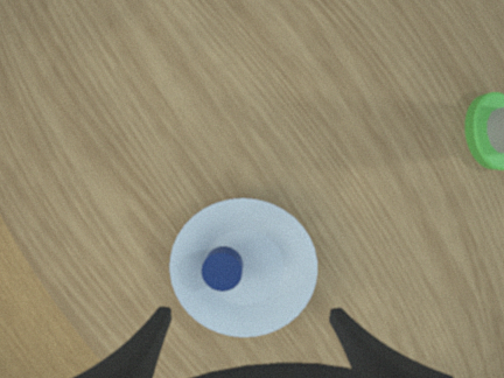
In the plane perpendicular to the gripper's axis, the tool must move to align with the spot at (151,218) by 9.6 cm left and 1.9 cm up.
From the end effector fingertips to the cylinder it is 14.5 cm.
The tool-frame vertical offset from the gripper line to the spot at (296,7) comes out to 24.1 cm up.
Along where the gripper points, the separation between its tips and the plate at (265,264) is 16.3 cm.
